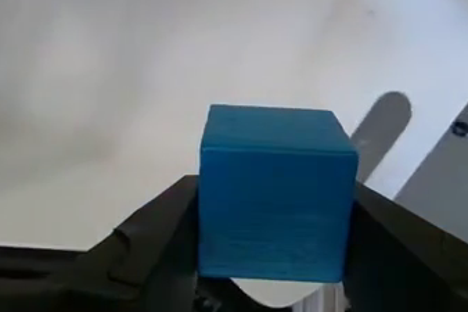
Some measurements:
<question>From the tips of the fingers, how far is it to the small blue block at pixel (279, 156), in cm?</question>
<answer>2.5cm</answer>
